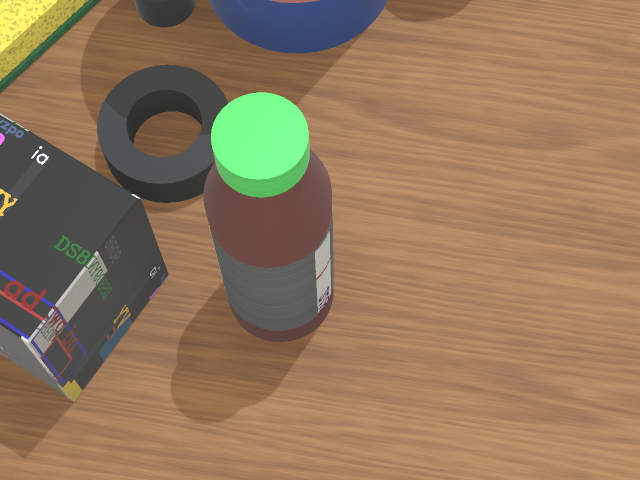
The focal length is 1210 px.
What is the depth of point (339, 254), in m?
0.504
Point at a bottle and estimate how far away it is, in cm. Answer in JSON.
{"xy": [270, 218], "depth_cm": 38.8}
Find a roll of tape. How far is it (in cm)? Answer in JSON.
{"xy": [141, 106], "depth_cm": 51.8}
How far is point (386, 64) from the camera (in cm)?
53.8
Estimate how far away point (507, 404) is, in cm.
47.8
